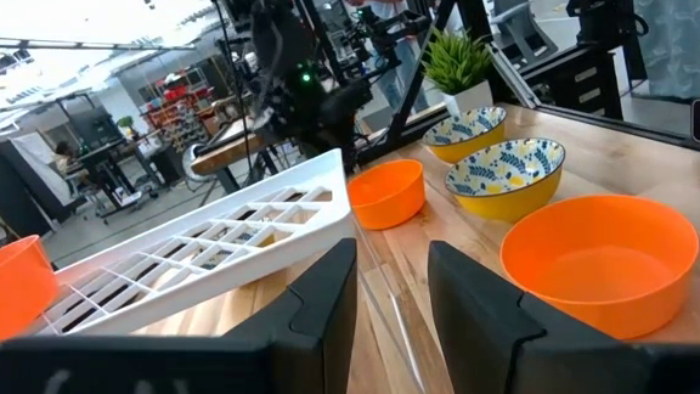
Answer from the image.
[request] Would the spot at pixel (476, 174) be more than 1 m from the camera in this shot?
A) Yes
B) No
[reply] B
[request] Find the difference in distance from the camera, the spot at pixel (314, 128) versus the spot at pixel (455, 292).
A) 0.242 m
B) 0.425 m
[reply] B
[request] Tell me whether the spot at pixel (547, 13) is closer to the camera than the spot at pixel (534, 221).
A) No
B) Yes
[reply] A
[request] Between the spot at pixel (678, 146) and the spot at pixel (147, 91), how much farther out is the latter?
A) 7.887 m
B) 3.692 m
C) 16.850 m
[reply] B
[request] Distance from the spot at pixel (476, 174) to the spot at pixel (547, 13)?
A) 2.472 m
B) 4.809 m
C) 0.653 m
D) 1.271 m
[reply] A
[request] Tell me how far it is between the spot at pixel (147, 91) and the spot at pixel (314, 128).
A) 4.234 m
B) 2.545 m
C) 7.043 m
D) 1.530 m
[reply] A
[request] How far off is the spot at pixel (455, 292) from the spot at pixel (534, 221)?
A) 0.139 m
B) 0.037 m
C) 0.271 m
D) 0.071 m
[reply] C
